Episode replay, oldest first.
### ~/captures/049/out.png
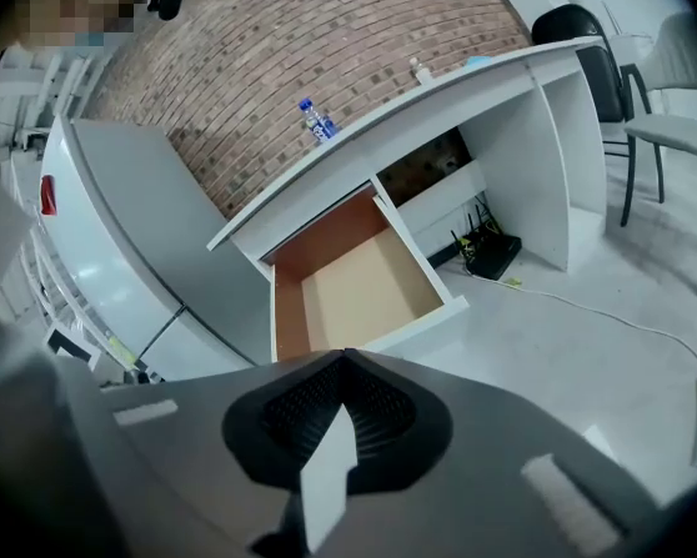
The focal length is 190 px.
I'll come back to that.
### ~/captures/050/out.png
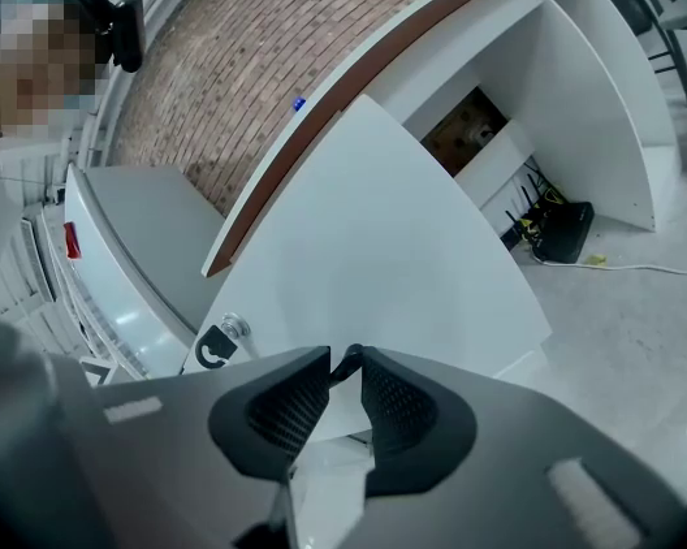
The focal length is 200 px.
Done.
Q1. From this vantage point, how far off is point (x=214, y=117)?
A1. ~68.4 cm

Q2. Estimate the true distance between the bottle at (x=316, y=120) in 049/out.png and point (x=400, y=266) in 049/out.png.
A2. ~47.1 cm

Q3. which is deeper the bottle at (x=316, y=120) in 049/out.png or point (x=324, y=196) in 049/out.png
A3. The bottle at (x=316, y=120) in 049/out.png

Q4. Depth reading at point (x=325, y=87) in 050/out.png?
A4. ~15.8 cm

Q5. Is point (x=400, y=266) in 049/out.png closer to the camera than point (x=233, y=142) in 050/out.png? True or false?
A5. True

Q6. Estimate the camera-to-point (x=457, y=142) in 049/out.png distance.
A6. ~67.1 cm

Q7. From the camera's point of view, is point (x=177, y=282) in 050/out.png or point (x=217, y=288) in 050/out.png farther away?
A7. Point (x=217, y=288) in 050/out.png

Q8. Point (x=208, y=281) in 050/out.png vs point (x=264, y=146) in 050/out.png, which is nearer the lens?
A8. Point (x=208, y=281) in 050/out.png

